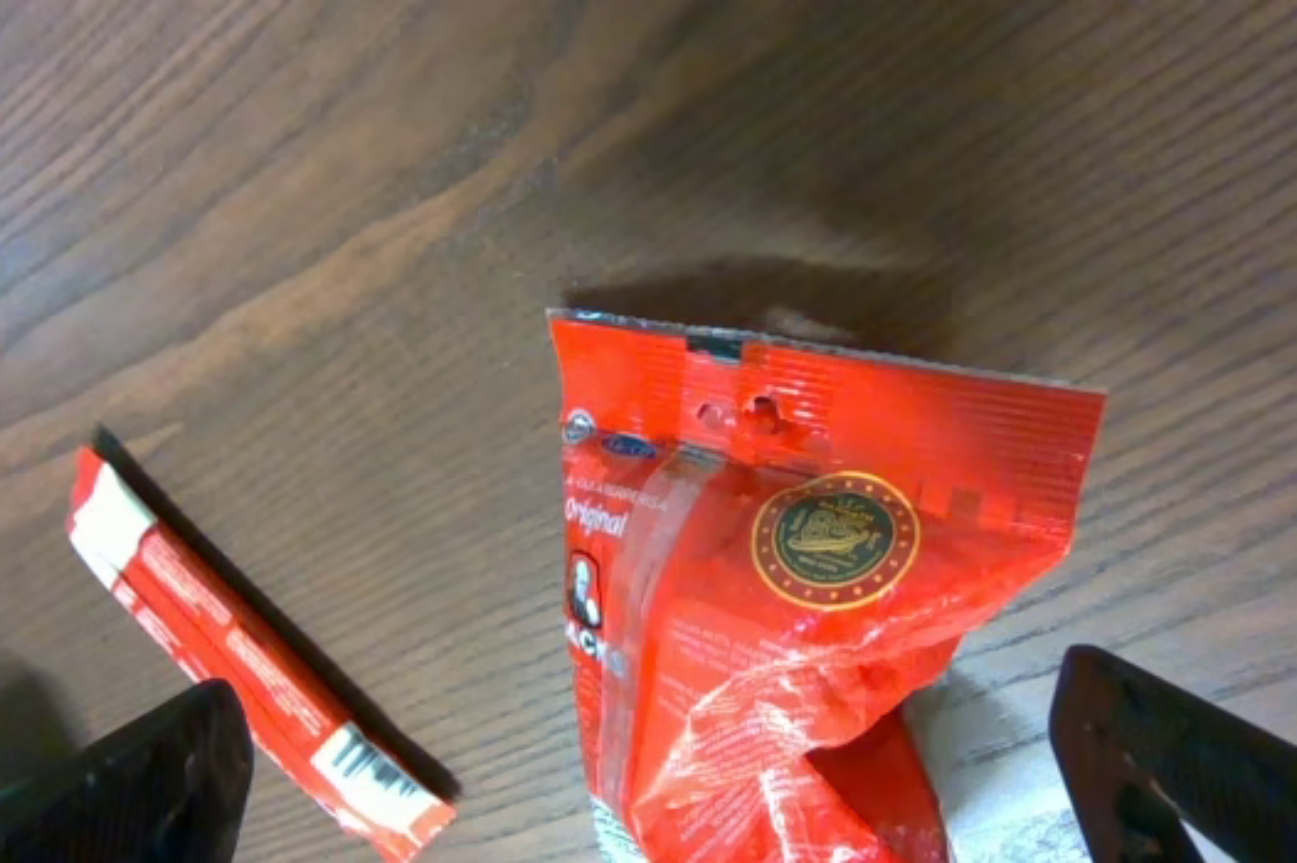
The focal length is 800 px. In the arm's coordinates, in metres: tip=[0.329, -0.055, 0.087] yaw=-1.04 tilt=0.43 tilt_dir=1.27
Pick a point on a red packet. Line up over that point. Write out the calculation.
Red packet: pixel (824, 491)
Going straight down, the gripper lands at: (702, 620)
Error right in the picture ≈ 0.019 m
Error up in the picture ≈ 0.021 m
Picture right, in the arm's axes = (cos(yaw), sin(yaw)) = (cos(-1.04), sin(-1.04)) = (0.506, -0.862)
Picture up, in the arm's axes = (-sin(yaw), cos(yaw)) = (0.862, 0.506)
Move = error right × picture right + error up × picture up = 0.019 × (0.506, -0.862) + 0.021 × (0.862, 0.506) = (0.028, -0.006) m
Target = tip + move = (0.329, -0.055) + (0.028, -0.006) = (0.357, -0.061) m
Distance to move = √(0.028² + (-0.006)²) = 0.029 m
Lined up to begin with (within 0.02 m)? 0.029 ≥ 0.02, so no
